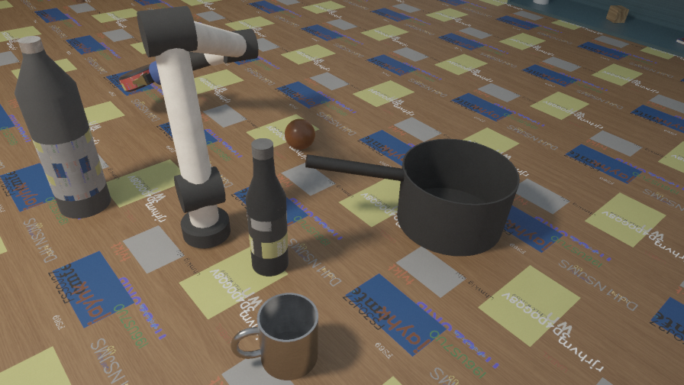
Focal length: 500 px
How much distance separates the camera from the bottle at (266, 213)? [mm] Leave out the unit.
=> 729
How much distance separates the camera from the mug at (284, 325)? [mm] Leave out the unit.
=> 709
How much distance separates the camera from the pot at (447, 180)? [mm] Leave out the unit.
=> 1001
How much distance separates the camera from the spot at pixel (449, 191)? [mm] Leave out the unit.
=> 1003
How much distance separates the camera from the spot at pixel (358, 165)? [mm] Leave out the unit.
=> 843
How much distance separates the camera from the spot at pixel (514, 147)? [mm] Leave out the unit.
=> 1153
The spot at pixel (514, 147) is how far from the pot at (447, 180)? [mm] Leave out the unit.
=> 253
Say how far the spot at pixel (470, 176) is from the bottle at (266, 213). [mm] Leave out the unit.
=> 442
